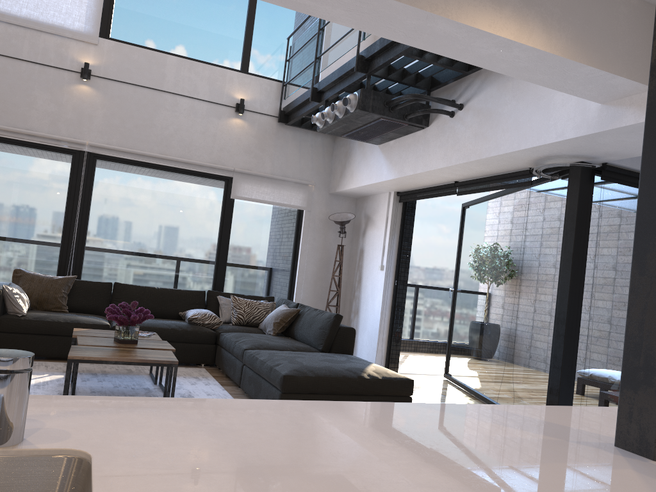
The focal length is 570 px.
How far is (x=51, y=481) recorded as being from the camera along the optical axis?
84 centimetres

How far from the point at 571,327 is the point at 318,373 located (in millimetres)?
1886

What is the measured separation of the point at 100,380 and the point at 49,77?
3.47 meters

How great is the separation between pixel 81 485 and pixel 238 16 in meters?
6.85

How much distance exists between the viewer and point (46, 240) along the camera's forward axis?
607cm

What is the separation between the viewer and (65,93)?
6.06 m

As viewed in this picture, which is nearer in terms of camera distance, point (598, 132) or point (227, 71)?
point (598, 132)

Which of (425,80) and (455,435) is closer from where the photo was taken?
(455,435)

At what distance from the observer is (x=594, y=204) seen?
14.0ft

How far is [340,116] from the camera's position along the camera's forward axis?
5.28 meters

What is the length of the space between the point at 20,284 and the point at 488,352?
4496 mm

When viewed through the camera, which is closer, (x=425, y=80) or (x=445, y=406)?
(x=445, y=406)

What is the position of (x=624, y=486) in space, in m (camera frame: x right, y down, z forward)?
(0.51, 0.40, 0.97)

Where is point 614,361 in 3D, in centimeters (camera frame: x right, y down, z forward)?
(220, 82, 436)

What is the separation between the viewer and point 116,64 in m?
6.25

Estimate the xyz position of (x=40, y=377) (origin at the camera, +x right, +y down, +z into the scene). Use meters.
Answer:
(-2.16, 0.92, 4.27)

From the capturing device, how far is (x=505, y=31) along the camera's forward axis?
269 centimetres

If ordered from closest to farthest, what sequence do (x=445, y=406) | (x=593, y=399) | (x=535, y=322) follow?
(x=445, y=406) → (x=593, y=399) → (x=535, y=322)

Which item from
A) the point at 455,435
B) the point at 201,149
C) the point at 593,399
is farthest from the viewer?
the point at 201,149

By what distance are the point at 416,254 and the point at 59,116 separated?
39.7 m

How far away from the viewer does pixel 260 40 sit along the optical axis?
6.95 meters

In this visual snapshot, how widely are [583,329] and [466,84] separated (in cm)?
218

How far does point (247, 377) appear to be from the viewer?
4.39 meters
